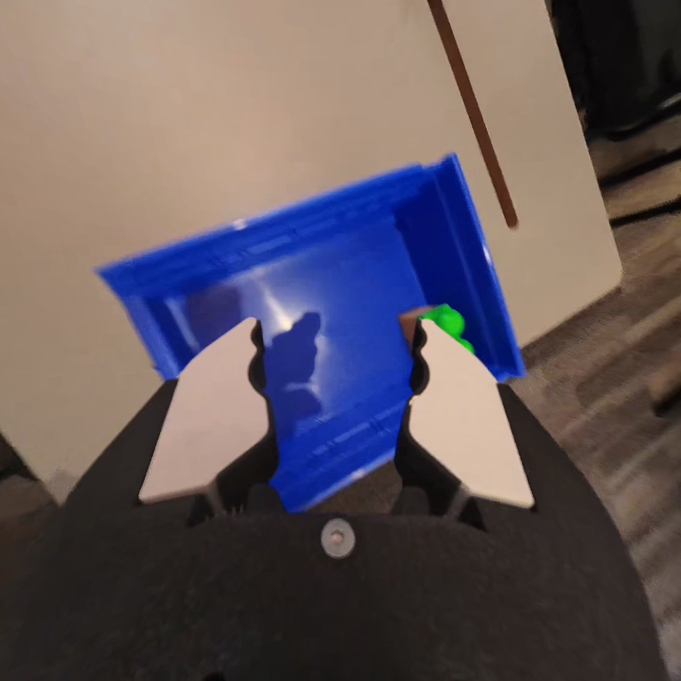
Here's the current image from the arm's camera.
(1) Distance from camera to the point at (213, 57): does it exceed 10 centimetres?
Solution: yes
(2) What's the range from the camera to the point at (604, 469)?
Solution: 152.8 centimetres
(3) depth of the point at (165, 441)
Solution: 6.9 centimetres
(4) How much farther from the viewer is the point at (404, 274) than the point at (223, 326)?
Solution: 5.1 centimetres
